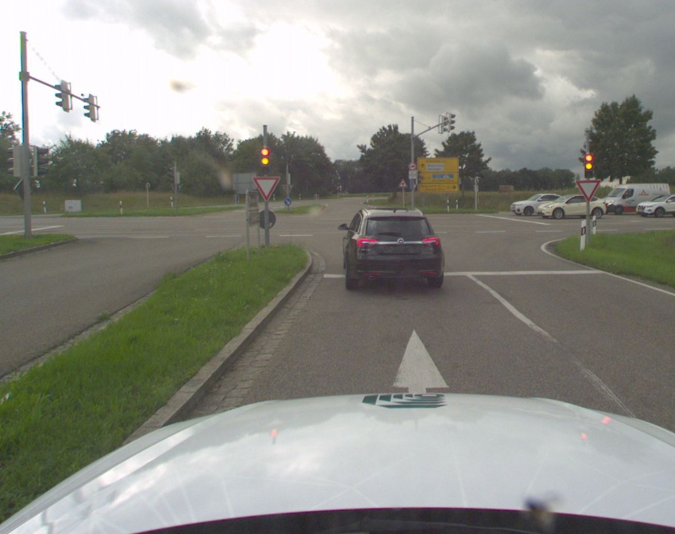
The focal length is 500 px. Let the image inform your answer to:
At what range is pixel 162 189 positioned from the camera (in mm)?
67715

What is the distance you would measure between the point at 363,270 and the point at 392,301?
831mm

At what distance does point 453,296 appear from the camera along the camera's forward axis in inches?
327

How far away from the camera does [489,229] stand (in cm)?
2372

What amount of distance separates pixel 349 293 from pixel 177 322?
3314 mm

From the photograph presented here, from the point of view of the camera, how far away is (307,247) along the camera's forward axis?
56.3 ft

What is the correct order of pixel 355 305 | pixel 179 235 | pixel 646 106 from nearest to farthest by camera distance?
pixel 355 305
pixel 179 235
pixel 646 106

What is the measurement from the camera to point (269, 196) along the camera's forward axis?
612 inches

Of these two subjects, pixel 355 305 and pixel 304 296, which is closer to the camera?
pixel 355 305

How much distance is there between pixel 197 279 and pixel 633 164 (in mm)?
49401

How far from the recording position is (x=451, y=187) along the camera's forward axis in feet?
129

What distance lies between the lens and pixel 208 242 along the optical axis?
64.6ft

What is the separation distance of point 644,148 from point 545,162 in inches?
1472

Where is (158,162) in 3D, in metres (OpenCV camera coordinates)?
(-26.47, -15.83, 77.88)

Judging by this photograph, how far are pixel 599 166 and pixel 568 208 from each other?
20.3m

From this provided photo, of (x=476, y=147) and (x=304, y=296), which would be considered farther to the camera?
(x=476, y=147)

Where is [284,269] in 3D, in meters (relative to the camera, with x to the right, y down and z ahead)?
(-1.02, 0.01, 10.44)

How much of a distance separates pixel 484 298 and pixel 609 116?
4961 centimetres

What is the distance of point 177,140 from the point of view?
8177 cm

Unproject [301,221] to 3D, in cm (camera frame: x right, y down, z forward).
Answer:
(-205, -275, 3044)

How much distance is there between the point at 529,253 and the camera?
48.8ft

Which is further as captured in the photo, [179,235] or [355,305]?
[179,235]

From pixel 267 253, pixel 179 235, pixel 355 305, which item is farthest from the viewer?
pixel 179 235
